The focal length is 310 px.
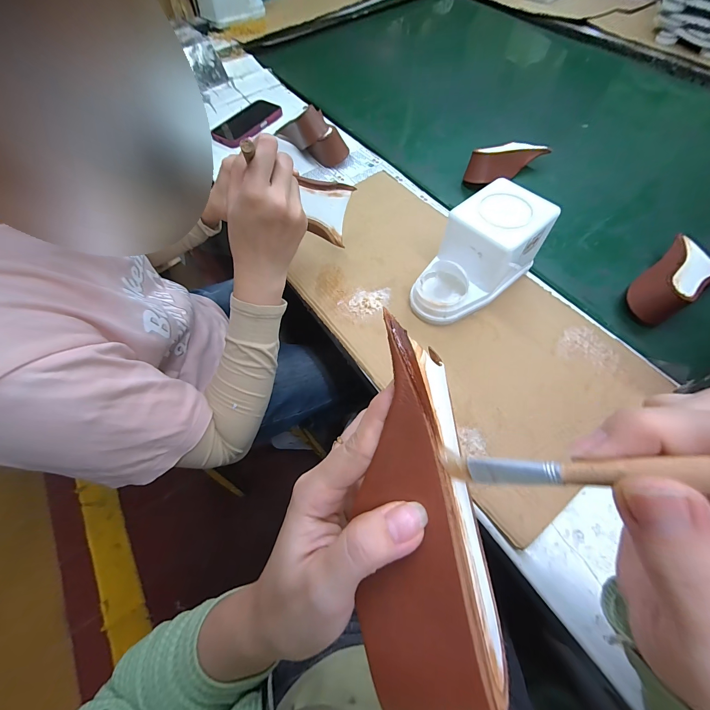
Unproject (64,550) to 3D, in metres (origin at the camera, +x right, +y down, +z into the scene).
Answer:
(-0.954, 0.640, 1.022)

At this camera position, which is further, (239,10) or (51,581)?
(51,581)

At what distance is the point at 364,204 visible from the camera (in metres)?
0.550

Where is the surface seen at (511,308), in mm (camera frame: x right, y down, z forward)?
(221, -66, 440)

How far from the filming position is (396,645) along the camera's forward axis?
0.427 feet

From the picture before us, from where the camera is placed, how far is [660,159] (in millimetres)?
623

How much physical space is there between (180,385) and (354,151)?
0.574m

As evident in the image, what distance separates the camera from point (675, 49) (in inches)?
30.01

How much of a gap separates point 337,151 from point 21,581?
5.226 feet

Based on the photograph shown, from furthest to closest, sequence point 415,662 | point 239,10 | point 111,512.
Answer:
1. point 111,512
2. point 239,10
3. point 415,662

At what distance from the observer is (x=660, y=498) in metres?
0.086

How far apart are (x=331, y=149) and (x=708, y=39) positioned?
926 millimetres

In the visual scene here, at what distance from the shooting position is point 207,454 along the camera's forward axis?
1.046 feet

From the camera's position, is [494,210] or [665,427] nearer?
[665,427]

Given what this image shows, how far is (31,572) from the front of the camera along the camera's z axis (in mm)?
1024

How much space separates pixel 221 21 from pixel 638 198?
1.136 metres

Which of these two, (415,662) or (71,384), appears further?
(71,384)

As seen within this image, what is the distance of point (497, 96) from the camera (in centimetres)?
76.5

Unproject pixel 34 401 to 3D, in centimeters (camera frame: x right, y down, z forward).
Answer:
(-20.6, 3.0, 20.0)

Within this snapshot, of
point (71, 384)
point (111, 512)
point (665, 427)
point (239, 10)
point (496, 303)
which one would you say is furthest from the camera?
point (111, 512)

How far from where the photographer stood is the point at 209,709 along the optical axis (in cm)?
19.4

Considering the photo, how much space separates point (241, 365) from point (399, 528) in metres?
0.238

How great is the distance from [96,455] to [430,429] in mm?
267
